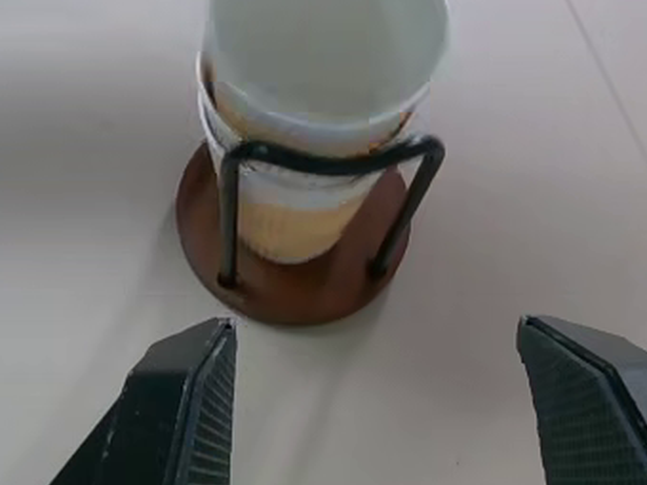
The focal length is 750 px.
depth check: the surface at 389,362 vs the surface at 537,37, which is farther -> The surface at 537,37
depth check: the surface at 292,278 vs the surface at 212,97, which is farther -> The surface at 292,278
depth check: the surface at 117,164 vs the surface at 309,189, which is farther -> The surface at 117,164
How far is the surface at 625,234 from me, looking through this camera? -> 35.9 cm
